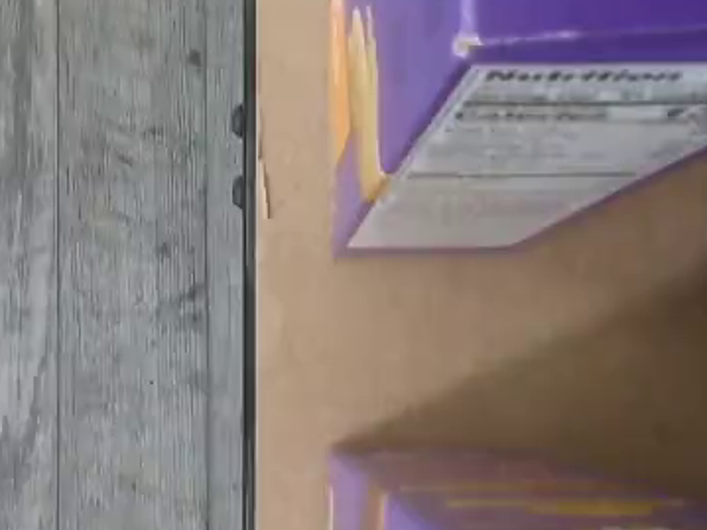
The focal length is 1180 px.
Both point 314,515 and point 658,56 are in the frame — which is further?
point 314,515

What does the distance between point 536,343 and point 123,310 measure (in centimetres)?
13.7

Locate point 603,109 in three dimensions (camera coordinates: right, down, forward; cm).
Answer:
(2.9, -1.8, 14.1)

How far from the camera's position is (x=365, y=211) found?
23.0 centimetres

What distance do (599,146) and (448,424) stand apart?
15.8 cm

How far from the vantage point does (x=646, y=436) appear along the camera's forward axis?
0.314m

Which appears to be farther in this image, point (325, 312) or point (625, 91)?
point (325, 312)

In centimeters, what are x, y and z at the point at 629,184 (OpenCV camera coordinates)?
(4.6, -1.4, 20.2)

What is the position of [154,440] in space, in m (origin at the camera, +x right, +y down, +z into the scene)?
(-0.063, 0.056, 0.374)

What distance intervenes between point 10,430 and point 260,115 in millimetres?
135

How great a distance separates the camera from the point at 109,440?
373 millimetres

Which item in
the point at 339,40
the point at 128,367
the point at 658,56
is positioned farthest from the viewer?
the point at 128,367

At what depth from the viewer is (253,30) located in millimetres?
324

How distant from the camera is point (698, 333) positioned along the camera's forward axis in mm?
317

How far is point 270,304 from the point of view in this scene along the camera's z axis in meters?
0.313

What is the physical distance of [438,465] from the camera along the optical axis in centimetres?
24.1

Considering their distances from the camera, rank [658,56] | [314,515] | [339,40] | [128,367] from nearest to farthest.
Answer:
[658,56] < [339,40] < [314,515] < [128,367]

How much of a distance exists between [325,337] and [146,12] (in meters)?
0.138

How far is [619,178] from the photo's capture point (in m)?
0.196

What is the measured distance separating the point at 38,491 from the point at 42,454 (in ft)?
0.038

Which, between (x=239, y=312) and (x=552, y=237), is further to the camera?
(x=239, y=312)

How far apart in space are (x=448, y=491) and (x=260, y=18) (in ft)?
0.569

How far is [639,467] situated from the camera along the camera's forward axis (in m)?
0.313
